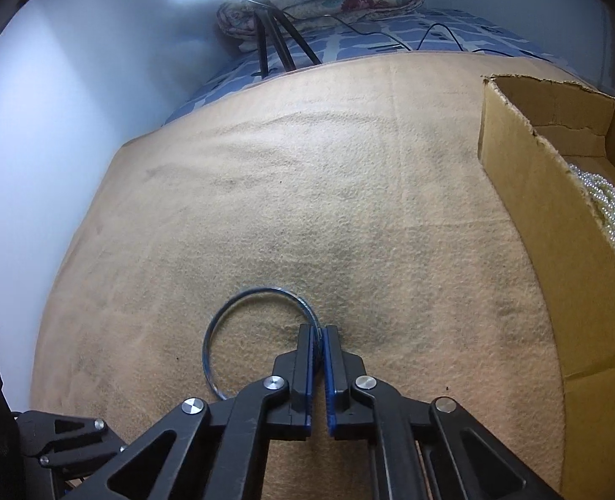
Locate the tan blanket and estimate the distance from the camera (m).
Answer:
(311, 181), 0.185 m

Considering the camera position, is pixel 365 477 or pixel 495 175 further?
pixel 495 175

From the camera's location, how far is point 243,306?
14.5cm

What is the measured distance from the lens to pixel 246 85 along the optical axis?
42.9cm

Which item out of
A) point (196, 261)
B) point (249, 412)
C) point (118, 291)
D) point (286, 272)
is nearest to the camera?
point (249, 412)

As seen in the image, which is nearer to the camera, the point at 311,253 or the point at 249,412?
the point at 249,412

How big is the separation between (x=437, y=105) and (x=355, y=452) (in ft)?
0.88

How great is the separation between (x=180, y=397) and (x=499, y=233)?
0.683 ft

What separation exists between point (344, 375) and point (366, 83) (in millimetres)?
298

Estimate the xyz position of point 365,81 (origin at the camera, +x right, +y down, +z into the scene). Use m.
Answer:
(0.067, -0.202, 0.258)

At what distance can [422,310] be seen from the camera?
0.11 m

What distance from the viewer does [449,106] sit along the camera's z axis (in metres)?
0.19

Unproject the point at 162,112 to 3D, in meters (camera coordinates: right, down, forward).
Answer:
(-0.397, -0.382, 0.563)

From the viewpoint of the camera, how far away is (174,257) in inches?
7.63

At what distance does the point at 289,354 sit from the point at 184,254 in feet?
0.45

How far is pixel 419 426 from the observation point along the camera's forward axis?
5.8 centimetres

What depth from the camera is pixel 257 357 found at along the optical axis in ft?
0.41

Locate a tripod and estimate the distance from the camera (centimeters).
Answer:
(277, 41), 31.8 centimeters

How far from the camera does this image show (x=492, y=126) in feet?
0.34

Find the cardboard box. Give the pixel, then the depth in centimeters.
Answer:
(535,240), 9.0 centimeters
